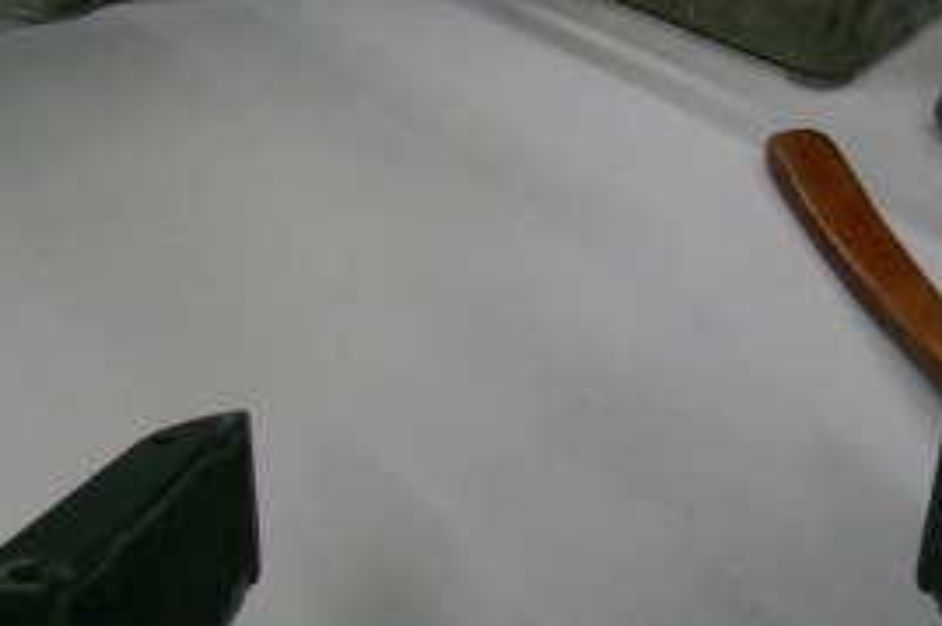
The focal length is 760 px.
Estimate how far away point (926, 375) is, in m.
0.144
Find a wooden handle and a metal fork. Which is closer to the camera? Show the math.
Wooden handle: pixel (824, 190), depth ≈ 17.1 cm
Metal fork: pixel (64, 8), depth ≈ 28.2 cm
Depths: 17.1 < 28.2
Answer: wooden handle
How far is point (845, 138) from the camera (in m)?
0.191
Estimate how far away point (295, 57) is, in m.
0.245
